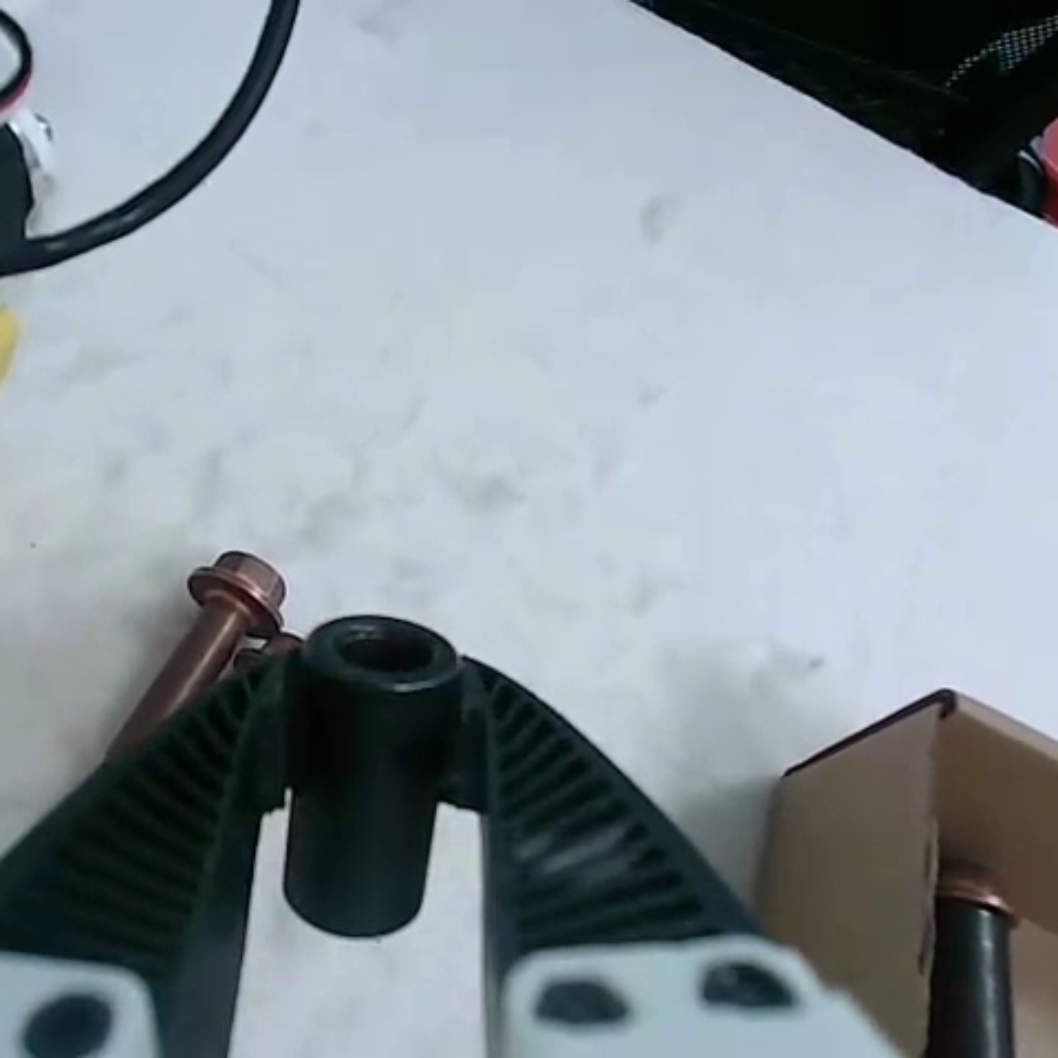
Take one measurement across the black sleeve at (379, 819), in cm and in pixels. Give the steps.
Real size: about 4.3 cm
Opposite edges: (376, 936), (386, 619)
Size in the image = sqrt((386 - 376)^2 + (936 - 619)^2) = 317 px
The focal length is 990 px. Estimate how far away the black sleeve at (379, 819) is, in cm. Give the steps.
Depth = focal length * real size / size in the image = 990 * 4.3 / 317 = 13.4 cm
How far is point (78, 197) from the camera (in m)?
0.248
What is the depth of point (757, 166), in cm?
35.6
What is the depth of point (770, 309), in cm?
31.3
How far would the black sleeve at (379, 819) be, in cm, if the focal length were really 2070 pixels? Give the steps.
Depth = focal length * real size / size in the image = 2070 * 4.3 / 317 = 28.1 cm
